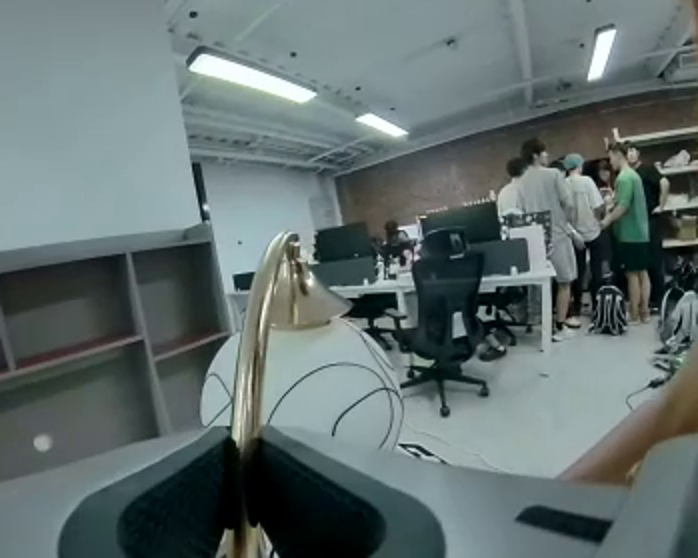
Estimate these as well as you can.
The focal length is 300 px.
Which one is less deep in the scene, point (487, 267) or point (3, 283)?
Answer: Point (3, 283)
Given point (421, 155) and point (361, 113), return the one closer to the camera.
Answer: Point (361, 113)
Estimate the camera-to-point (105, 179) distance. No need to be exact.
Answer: 0.58m
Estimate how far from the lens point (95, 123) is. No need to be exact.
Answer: 0.56m
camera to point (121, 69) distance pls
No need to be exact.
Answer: 0.62m
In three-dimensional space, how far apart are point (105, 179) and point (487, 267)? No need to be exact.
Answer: 2.19m
